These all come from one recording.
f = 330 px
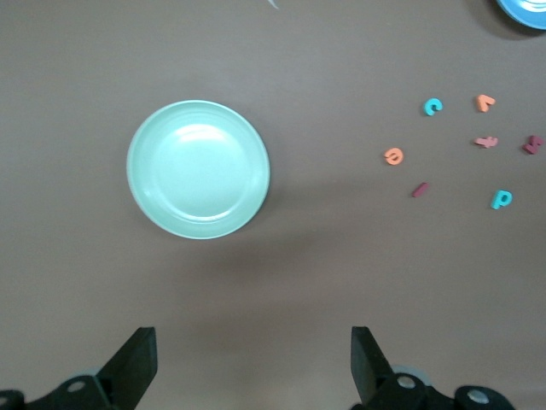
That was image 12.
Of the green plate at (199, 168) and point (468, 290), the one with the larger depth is point (468, 290).
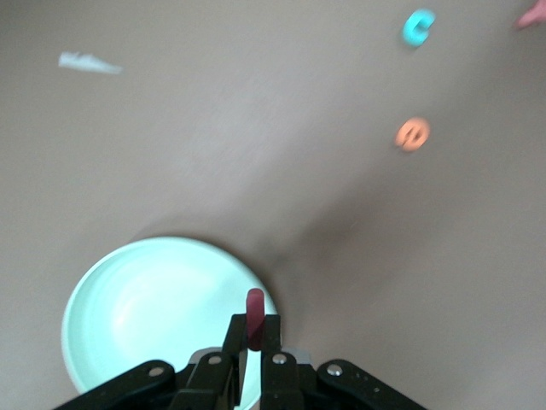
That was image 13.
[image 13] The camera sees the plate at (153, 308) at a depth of 32cm.
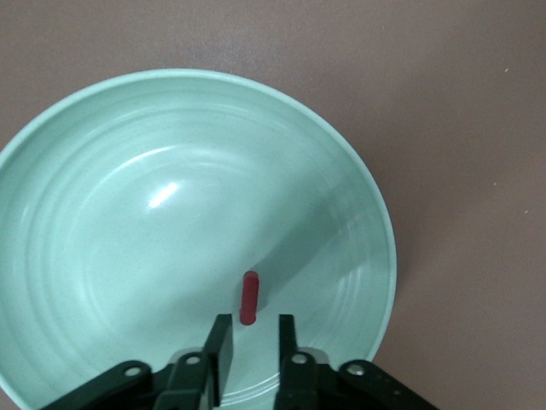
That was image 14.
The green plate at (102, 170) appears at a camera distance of 16cm.
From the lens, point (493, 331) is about 21cm away.
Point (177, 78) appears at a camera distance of 14cm.
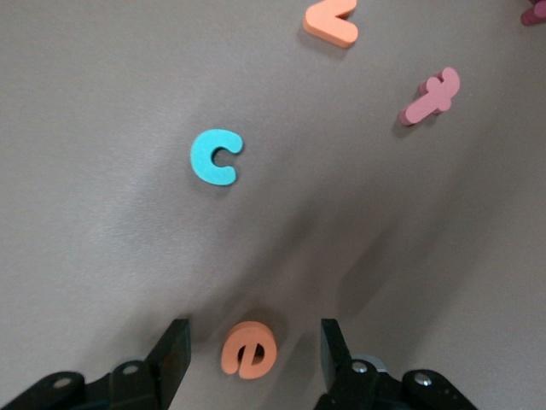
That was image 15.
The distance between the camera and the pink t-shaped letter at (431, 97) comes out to 16cm.
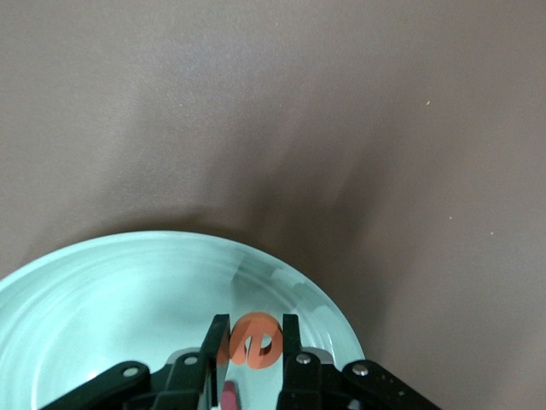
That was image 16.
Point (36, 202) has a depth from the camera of 15cm.
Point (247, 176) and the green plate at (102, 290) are 9cm apart.
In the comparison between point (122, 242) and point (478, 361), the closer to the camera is point (122, 242).
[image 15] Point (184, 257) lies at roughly 15cm from the camera.
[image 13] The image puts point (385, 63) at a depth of 30cm.
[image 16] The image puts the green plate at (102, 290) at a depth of 15cm.
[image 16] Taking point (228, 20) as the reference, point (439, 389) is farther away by 5cm.
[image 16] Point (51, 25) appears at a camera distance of 14cm.
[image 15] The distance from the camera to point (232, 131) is 15cm.
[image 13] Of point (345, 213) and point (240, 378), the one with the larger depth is point (345, 213).
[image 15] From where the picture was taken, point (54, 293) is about 15cm away.
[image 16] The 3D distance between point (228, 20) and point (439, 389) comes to 23cm.
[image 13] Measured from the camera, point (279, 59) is 29cm away.
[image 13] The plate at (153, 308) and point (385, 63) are 31cm apart.
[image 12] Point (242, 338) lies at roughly 56cm from the camera.
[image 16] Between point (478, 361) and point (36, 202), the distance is 26cm.
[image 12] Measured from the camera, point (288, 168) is 50cm away.
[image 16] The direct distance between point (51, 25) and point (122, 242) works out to 10cm.
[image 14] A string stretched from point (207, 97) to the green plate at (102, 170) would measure 6cm.
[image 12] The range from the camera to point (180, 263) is 52cm.
